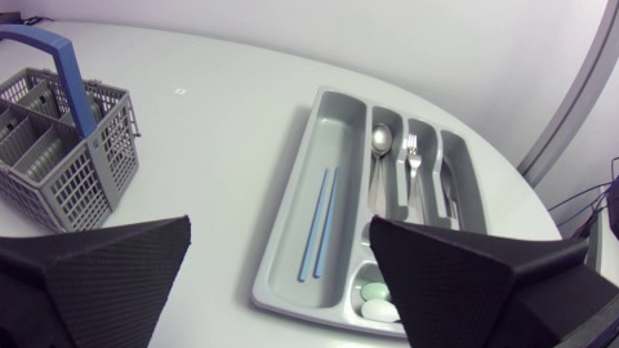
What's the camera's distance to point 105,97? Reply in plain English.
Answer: The camera is 0.257 meters from point 105,97.
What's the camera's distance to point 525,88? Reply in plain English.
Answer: The camera is 0.648 meters from point 525,88.
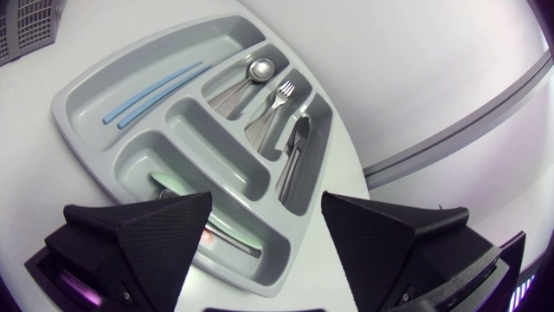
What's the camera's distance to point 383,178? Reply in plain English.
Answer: The camera is 0.481 meters from point 383,178.
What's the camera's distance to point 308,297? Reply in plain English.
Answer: The camera is 0.214 meters from point 308,297.
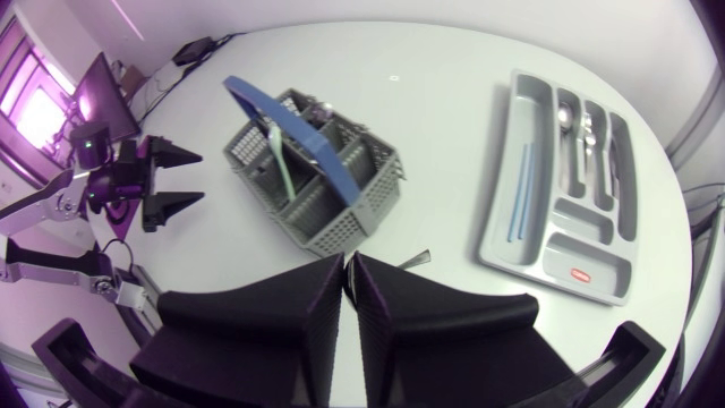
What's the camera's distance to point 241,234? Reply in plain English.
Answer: The camera is 0.421 meters from point 241,234.
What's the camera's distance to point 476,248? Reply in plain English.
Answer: The camera is 0.320 meters from point 476,248.
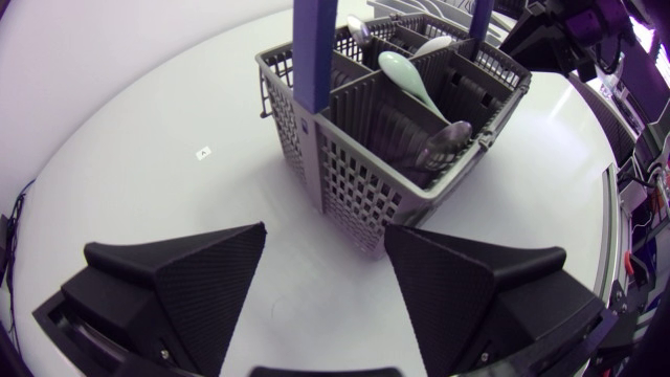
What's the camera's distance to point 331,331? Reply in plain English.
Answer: The camera is 0.152 meters from point 331,331.
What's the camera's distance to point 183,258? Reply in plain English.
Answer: The camera is 0.051 meters from point 183,258.
